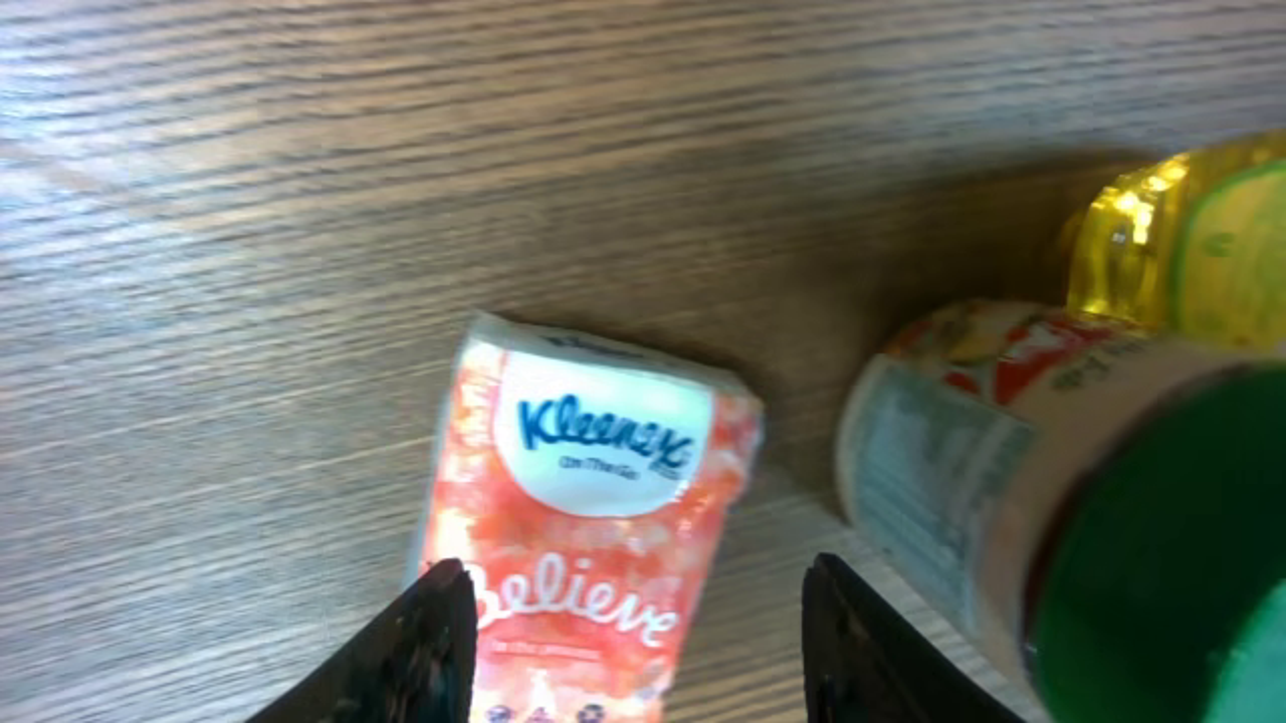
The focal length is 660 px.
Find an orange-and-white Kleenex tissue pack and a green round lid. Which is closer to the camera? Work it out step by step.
Orange-and-white Kleenex tissue pack: at (599, 432), depth ≈ 11.9 cm
Green round lid: at (1158, 613), depth ≈ 7.5 cm
Depths: 7.5 < 11.9
Closer: green round lid
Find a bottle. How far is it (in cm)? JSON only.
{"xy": [1059, 460], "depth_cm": 9.1}
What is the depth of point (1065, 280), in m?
0.151
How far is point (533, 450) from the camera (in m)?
0.118
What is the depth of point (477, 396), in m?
0.116
